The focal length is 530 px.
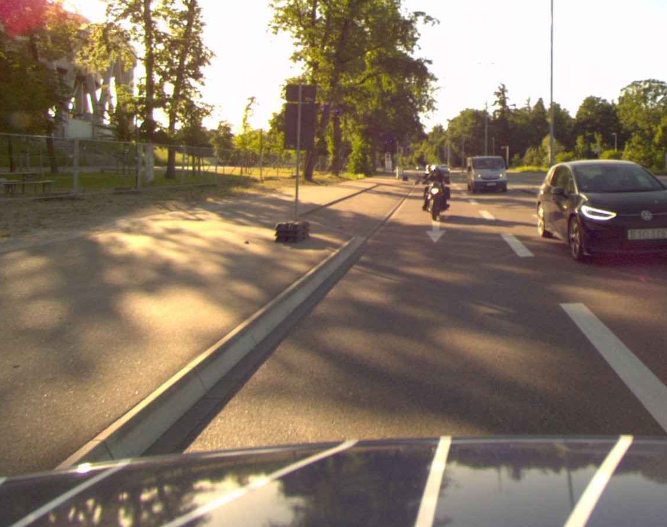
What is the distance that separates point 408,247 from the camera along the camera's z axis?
1096 cm

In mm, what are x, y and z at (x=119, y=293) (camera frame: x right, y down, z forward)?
(-2407, 291, 7175)

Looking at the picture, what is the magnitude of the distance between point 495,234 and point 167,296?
755 centimetres

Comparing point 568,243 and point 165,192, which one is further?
point 165,192

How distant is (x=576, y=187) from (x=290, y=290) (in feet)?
19.1

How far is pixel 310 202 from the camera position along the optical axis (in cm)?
2077

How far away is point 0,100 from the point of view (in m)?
31.8

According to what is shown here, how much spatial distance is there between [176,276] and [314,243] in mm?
3337

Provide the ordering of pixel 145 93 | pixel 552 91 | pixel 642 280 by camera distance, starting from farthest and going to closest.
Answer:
pixel 145 93
pixel 552 91
pixel 642 280

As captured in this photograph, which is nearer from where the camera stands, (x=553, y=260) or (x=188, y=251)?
(x=553, y=260)

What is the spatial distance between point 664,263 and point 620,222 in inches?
48.6

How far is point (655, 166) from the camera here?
53.3m

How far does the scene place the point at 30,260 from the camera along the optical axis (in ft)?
31.5

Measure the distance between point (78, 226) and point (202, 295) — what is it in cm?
772

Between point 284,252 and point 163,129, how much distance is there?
2376 centimetres

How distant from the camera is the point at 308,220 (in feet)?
52.2

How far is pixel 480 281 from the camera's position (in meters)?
7.55

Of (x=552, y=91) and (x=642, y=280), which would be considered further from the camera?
(x=552, y=91)

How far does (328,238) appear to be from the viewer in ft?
40.8

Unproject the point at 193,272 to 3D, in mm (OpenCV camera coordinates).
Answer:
(-1863, 72, 8338)

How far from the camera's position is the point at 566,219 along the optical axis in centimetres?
795

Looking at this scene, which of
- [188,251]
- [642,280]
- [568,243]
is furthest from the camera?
[188,251]

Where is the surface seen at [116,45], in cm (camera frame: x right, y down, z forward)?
(-1098, -1145, 2939)
